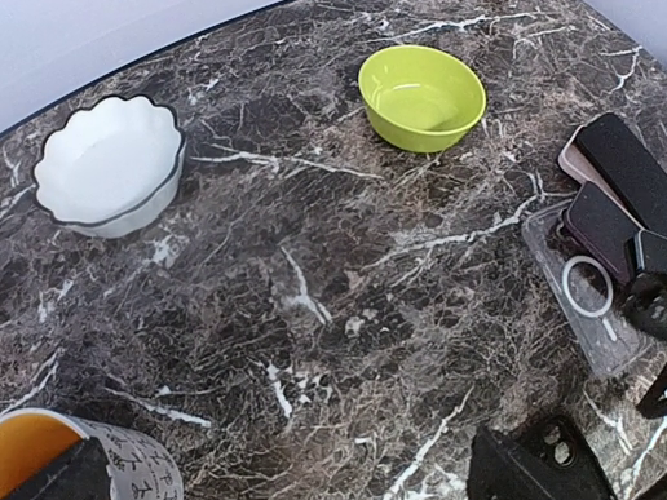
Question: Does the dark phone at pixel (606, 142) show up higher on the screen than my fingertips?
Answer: Yes.

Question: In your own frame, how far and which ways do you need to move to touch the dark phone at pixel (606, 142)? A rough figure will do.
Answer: Estimate: 13 in to the right, 1 in up and 12 in forward.

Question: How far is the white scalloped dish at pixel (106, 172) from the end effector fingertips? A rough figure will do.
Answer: I estimate 14 in.

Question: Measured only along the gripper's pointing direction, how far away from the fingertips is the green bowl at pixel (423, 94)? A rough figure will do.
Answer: 14 in in the pointing direction.

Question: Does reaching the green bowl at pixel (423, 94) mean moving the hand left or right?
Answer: Right, no doubt.

